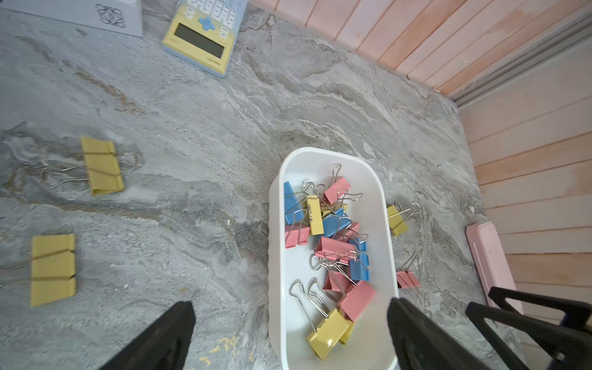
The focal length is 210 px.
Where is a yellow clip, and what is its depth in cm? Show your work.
Position in the image: (313, 204)
Endpoints: (312, 195), (317, 234)
Span in the image = √((317 - 312)² + (234 - 195)²) = 39 px
Real span ≈ 4.9 cm
Distance = focal length · real span / span in the image = 210 · 4.9 / 39 = 26.4 cm
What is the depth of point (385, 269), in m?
0.27
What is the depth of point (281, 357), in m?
0.18
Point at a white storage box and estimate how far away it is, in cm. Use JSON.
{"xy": [309, 165], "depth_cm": 27.9}
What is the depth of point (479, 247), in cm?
45.3
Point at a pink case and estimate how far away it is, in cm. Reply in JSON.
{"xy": [488, 253], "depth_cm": 44.8}
